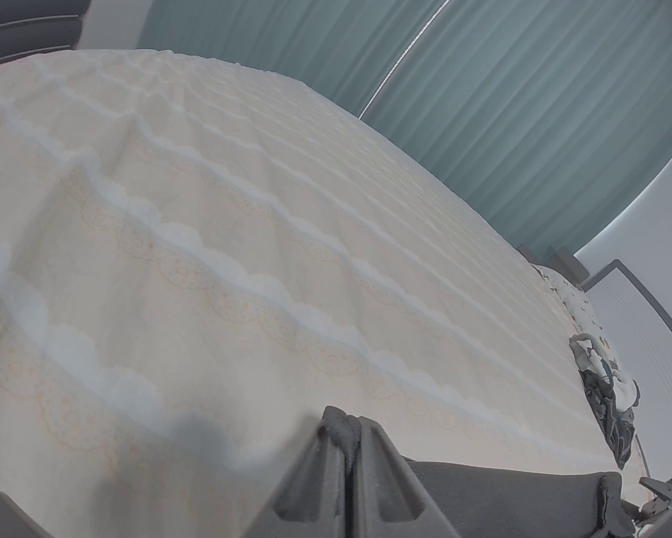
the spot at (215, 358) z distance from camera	4 in
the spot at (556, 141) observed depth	43 in
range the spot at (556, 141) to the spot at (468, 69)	26 in
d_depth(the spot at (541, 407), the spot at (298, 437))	5 in
